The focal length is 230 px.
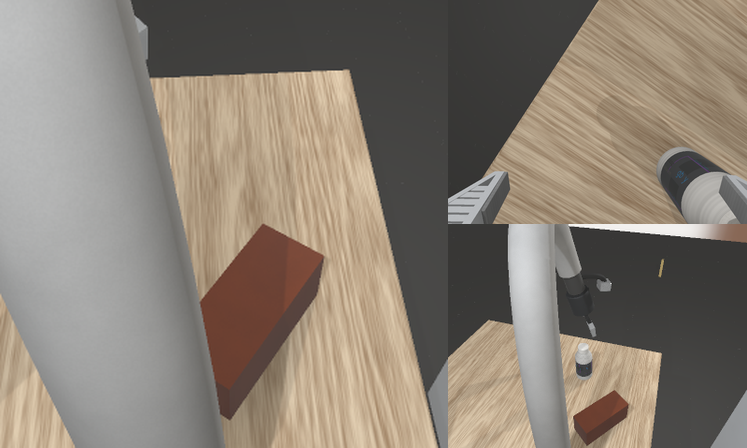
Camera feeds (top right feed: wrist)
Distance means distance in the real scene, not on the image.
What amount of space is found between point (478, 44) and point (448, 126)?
16.89 inches

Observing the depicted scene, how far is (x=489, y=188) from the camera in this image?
0.312 feet

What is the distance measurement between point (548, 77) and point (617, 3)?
9.2 cm

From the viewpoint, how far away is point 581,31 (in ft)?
0.700

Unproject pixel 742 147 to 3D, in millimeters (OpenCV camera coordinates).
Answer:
(143, 36, 231)

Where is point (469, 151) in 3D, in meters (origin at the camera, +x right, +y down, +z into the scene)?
(-0.636, 0.198, 1.156)

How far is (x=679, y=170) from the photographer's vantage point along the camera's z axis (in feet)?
0.614

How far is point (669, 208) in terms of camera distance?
0.776ft

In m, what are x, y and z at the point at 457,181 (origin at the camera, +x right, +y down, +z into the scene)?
(-0.705, 0.350, 1.174)

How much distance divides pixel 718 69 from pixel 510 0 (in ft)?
3.623

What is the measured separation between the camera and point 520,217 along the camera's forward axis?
234 millimetres

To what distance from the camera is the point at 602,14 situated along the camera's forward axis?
0.212 m

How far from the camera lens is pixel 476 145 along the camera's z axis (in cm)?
115.3

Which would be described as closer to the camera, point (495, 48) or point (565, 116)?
point (565, 116)

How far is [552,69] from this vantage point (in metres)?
1.117

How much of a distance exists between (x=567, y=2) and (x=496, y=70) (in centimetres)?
46.3

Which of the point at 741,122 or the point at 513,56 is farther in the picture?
the point at 513,56

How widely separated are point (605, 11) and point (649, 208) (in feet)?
0.643

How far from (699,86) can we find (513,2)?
109.4 centimetres

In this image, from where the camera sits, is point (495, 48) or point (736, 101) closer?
point (736, 101)

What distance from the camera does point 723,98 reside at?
0.224 m
